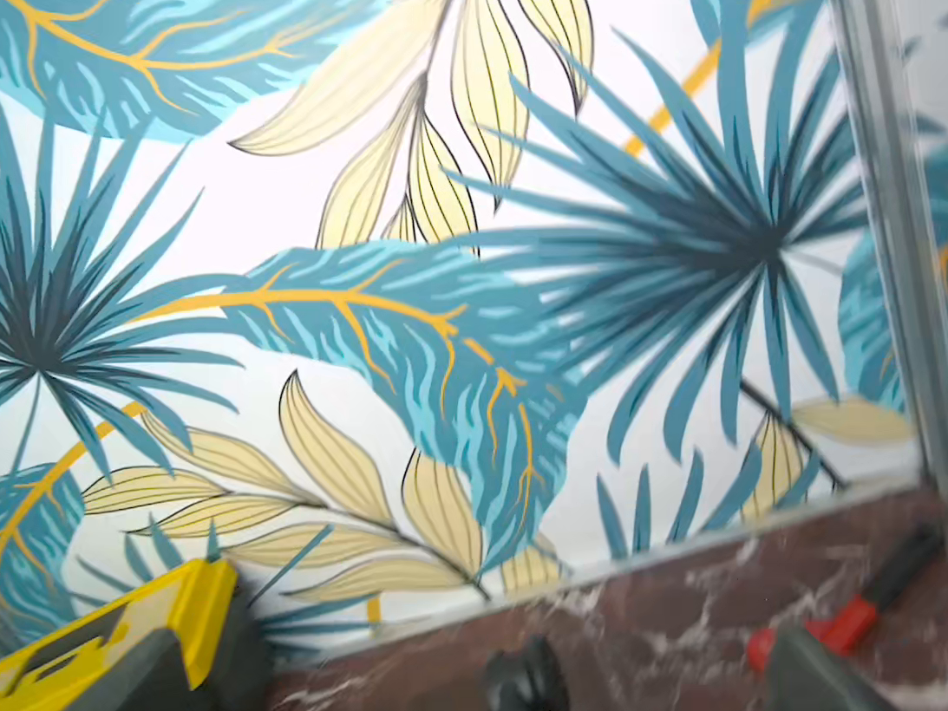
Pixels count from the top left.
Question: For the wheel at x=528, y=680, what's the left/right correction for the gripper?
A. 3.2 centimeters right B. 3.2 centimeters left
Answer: A

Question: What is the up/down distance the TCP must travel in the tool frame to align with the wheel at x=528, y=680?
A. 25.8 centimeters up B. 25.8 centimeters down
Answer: B

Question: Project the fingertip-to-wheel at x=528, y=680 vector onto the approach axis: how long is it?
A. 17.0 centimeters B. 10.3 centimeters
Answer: A

